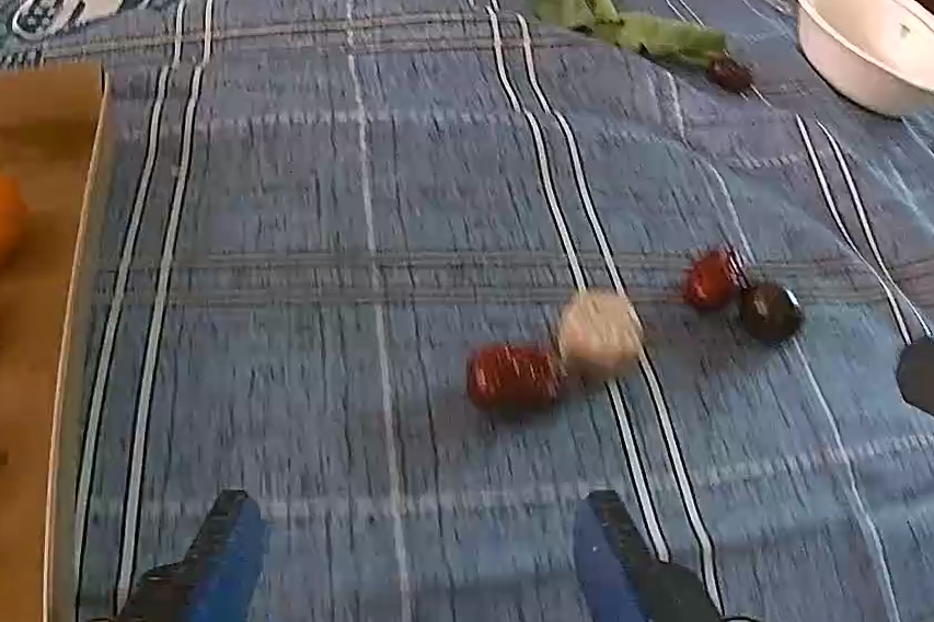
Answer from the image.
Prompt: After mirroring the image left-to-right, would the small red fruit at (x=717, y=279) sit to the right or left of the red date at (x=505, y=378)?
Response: left

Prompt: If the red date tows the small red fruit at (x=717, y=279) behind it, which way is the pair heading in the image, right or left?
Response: left

